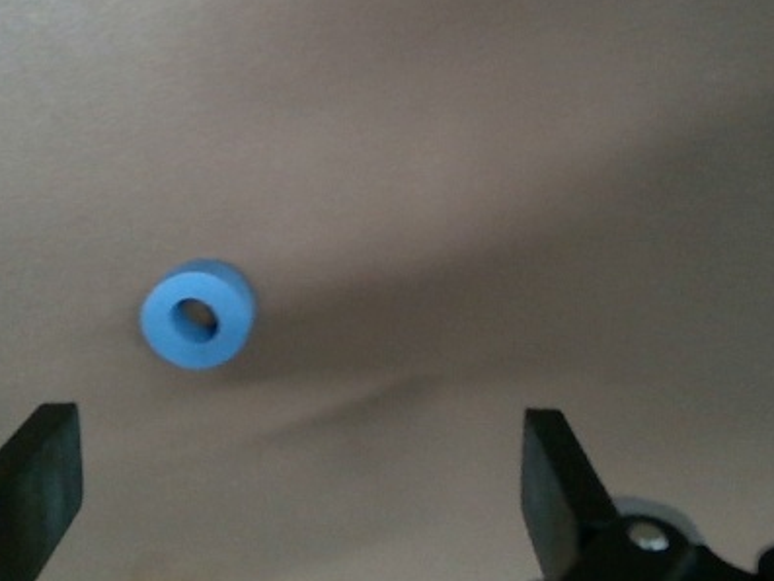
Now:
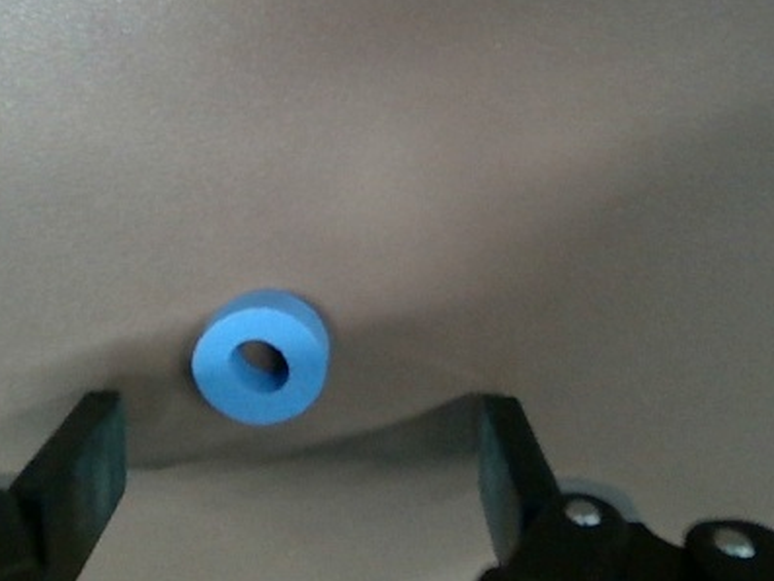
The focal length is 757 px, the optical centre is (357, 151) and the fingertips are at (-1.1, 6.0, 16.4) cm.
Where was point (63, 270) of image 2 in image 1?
[37, 249]
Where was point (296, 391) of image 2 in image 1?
[225, 341]
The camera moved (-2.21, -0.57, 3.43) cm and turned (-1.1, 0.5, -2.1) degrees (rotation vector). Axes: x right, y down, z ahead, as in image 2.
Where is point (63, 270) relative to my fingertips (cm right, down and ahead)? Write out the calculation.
In image 1: (37, 249)
Lens distortion: small
Corrected for the turn = (37, 249) rotated by (1.1, -0.5, 2.1) degrees = (27, 223)
Shift in y = 223 - 270 = -47 px
Pixels from centre = 223 - 151 = 72 px
Depth = (focal length * move down - pixels from centre * move ahead) / shift = (757 * (-0.57) - 72 * 3.43) / (-47) = (-431.49 - 246.96) / (-47) = -678.45 / (-47) = 14.4 cm
Right of the camera = (x - centre x) * depth / focal length = (63 - 357) * 14.4 / 757 = -5.6 cm
Down from the camera = (y - centre y) * depth / focal length = (270 - 151) * 14.4 / 757 = 2.3 cm
From the fingertips = (right, down, depth) - fingertips = (-5.6, 2.3, 14.4) - (-1.1, 6.0, 16.4) = (-4.5, -3.7, -2.0) cm
Would closing now pinch that exact spot? no
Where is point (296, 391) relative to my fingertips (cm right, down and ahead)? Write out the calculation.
In image 1: (225, 341)
Lens distortion: small
Corrected for the turn = (225, 341) rotated by (1.1, -0.5, 2.1) degrees = (212, 321)
Shift in x = 212 - 296 = -84 px
Pixels from centre = 212 - 357 = -145 px
Depth = (focal length * move right - pixels from centre * move ahead) / shift = (757 * (-2.21) - (-145) * 3.43) / (-84) = (-1672.97 - (-497.35)) / (-84) = -1175.62 / (-84) = 14.0 cm
Right of the camera = (x - centre x) * depth / focal length = (296 - 357) * 14.0 / 757 = -1.1 cm
Down from the camera = (y - centre y) * depth / focal length = (391 - 151) * 14.0 / 757 = 4.4 cm
From the fingertips = (right, down, depth) - fingertips = (-1.1, 4.4, 14.0) - (-1.1, 6.0, 16.4) = (0.0, -1.6, -2.4) cm
Would closing now pinch that exact spot? no
